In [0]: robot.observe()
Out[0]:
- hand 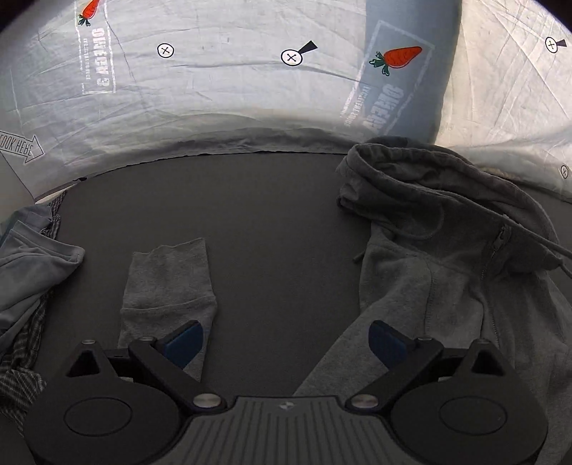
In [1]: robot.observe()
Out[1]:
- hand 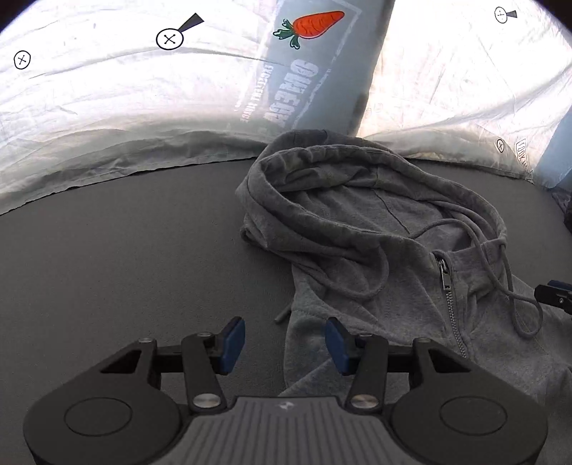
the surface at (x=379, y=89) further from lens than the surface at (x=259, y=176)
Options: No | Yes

Yes

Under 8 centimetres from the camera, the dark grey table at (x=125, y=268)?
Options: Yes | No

No

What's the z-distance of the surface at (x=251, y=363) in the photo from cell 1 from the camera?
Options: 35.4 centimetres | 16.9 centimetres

16.9 centimetres

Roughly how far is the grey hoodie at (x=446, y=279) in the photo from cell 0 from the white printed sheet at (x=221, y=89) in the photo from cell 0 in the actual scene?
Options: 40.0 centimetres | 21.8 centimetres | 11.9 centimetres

40.0 centimetres

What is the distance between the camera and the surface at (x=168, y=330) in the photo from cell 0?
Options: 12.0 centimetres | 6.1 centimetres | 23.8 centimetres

23.8 centimetres

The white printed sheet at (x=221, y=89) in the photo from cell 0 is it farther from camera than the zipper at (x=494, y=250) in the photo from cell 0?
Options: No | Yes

Yes

